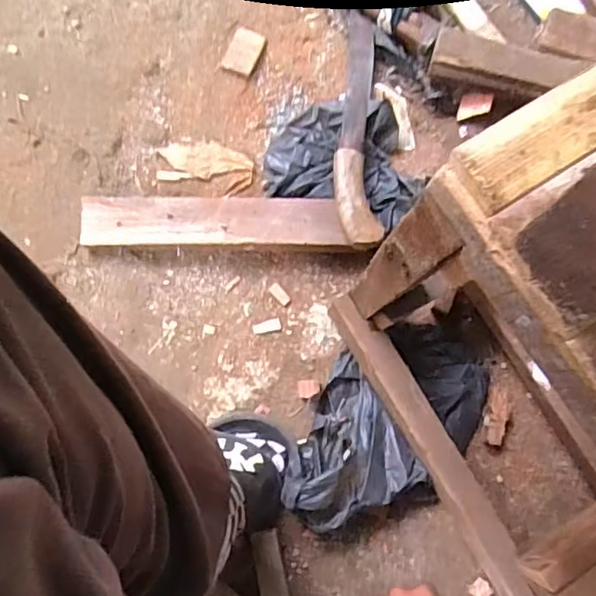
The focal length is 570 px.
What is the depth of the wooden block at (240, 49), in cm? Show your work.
Edge pixels: (254, 31), (233, 73)
Actual size ≈ 6.0 cm
Size in pixels = sqrt((254 - 233)^2 + (73 - 31)^2) = 47 px
Depth = focal length * actual size / size in pixels = 570 * 6.0 / 47 = 72.8 cm
